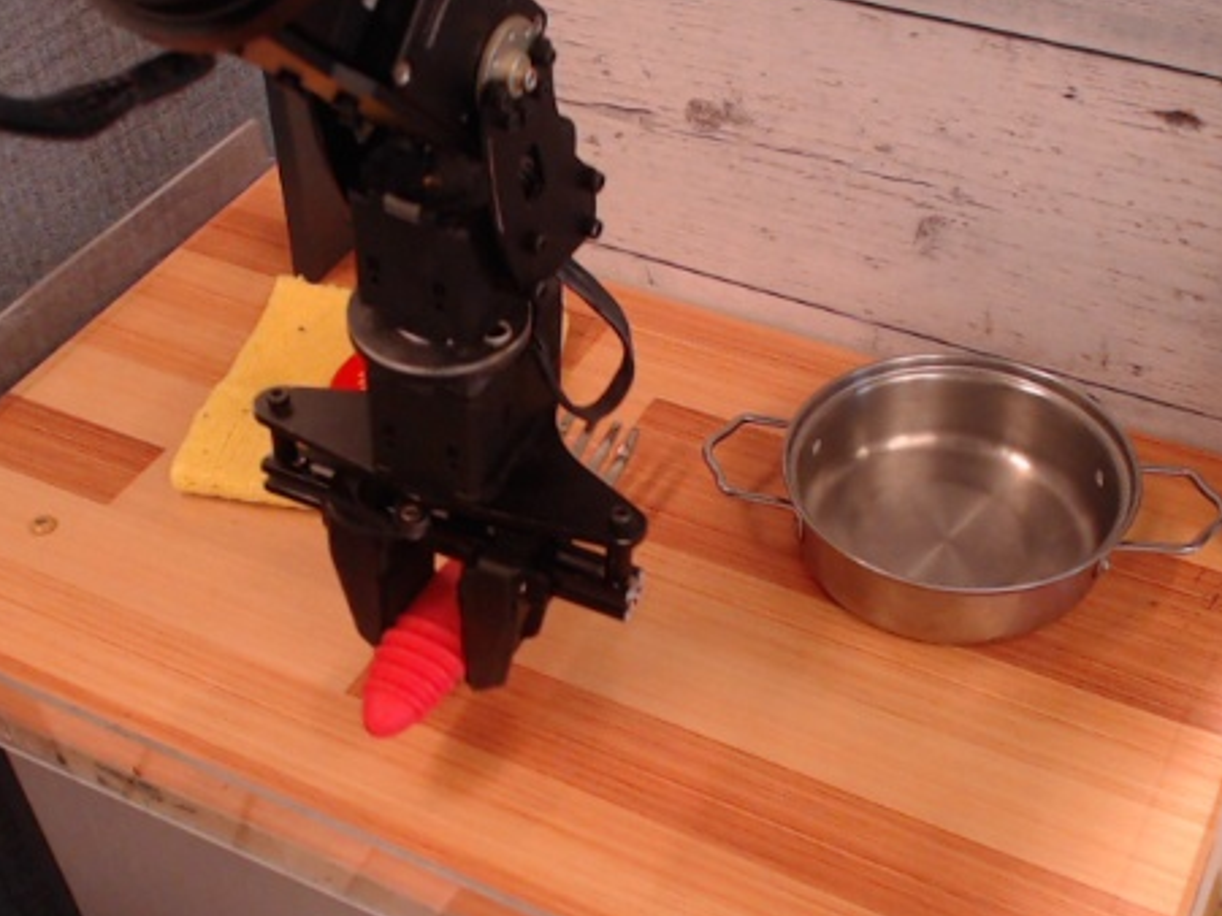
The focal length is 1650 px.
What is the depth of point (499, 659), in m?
0.41
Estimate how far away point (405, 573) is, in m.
0.43
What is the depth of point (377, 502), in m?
0.41
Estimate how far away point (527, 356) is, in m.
0.38
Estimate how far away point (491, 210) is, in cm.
31.8
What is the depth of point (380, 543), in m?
0.41
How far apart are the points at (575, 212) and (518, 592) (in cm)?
9.3
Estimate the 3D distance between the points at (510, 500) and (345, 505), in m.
0.04
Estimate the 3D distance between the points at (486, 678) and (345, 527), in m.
0.06
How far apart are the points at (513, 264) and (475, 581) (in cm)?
9.1
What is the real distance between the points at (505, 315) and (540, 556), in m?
0.07
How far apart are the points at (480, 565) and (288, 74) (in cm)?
14.2
